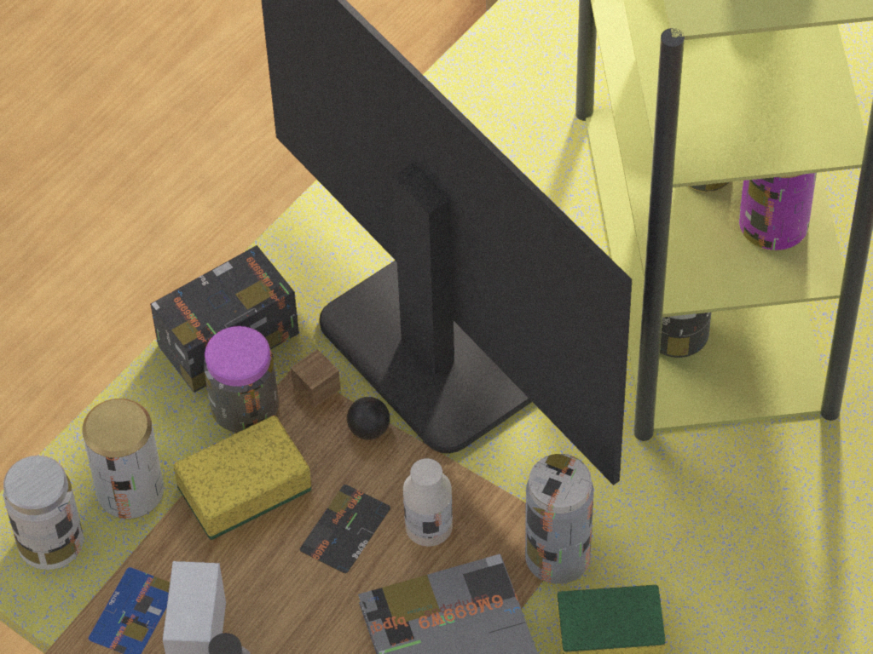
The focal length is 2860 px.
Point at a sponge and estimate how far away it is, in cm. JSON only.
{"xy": [611, 621], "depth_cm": 267.2}
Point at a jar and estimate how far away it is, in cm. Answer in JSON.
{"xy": [558, 519], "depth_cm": 262.2}
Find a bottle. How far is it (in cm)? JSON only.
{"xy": [427, 503], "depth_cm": 269.5}
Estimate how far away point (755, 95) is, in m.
2.545
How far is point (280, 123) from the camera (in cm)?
290.5
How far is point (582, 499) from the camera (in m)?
2.613
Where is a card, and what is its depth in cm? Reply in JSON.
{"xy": [344, 529], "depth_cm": 276.7}
